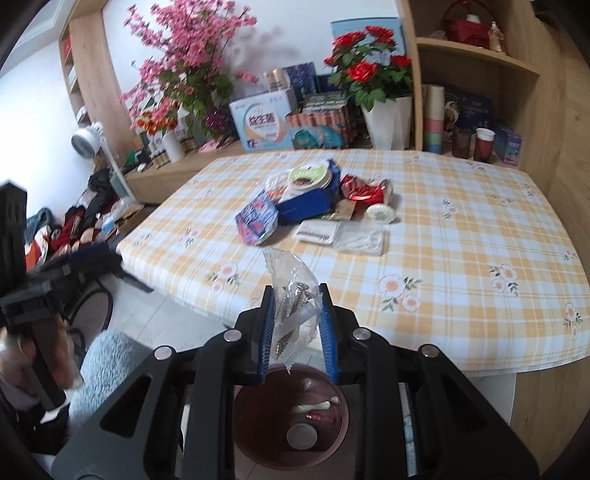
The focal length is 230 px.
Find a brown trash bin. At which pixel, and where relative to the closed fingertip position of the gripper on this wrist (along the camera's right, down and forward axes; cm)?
(291, 417), offset (-1.2, 49.5, 38.2)

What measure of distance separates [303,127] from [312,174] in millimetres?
376

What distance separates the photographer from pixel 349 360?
6.7cm

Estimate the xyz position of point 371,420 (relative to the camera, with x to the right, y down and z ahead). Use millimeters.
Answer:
(18, 44, 39)

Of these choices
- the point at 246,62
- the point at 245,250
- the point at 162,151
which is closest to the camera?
the point at 245,250

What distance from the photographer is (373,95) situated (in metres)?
0.49

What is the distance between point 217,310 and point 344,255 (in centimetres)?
22.5

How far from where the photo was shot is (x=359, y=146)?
73.5 cm

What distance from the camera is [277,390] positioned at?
0.52 m

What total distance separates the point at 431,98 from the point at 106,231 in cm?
176.6

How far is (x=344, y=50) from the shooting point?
1.517 feet

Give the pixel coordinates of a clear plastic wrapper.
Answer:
(293, 284)

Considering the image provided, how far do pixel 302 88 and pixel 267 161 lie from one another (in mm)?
366

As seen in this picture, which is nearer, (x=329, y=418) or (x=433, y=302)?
(x=433, y=302)

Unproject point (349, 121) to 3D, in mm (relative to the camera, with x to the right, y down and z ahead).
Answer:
(186, -397, 701)

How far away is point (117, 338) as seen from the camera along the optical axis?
0.31 metres

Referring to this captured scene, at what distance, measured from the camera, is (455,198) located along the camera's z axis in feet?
1.30

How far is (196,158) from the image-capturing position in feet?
3.70

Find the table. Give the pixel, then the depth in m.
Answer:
[479, 229], 0.321 m

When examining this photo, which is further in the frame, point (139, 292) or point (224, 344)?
point (139, 292)
